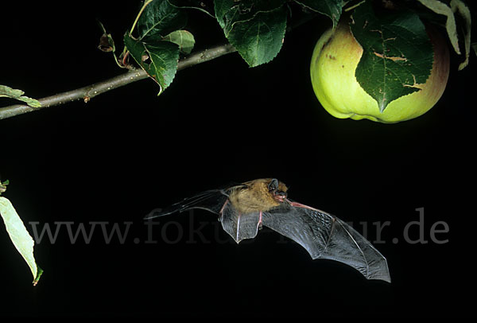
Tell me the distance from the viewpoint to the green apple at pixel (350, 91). 42.2 centimetres.
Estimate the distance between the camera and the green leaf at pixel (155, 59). 40.2 centimetres.
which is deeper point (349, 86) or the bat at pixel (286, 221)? The bat at pixel (286, 221).
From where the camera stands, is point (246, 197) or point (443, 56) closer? Point (443, 56).
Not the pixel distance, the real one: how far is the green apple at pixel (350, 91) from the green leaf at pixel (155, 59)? 11.2 centimetres.
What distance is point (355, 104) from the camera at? 42.8 centimetres.
